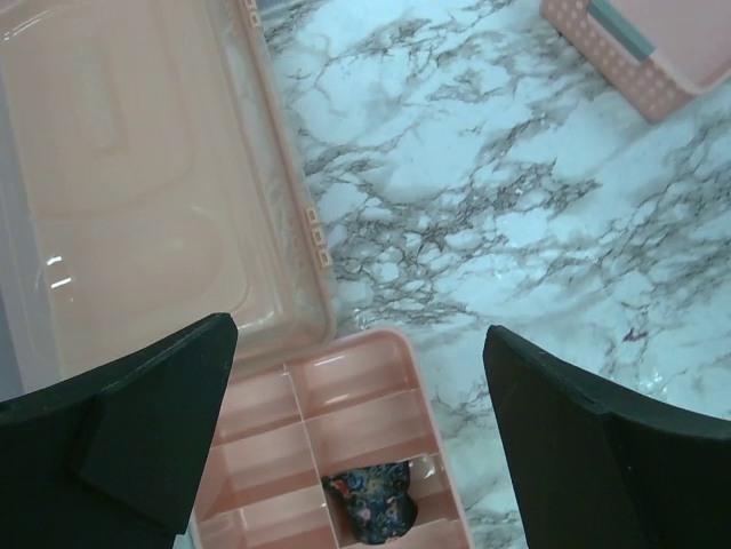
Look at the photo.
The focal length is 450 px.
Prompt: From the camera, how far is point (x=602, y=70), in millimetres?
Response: The camera is 501mm from point (x=602, y=70).

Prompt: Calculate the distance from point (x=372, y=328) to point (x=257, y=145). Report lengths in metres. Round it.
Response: Approximately 0.22m.

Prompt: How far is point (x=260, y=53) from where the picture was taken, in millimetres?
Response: Roughly 416mm.

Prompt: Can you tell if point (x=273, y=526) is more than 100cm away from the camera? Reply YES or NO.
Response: NO

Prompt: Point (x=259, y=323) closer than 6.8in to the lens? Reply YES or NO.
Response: NO

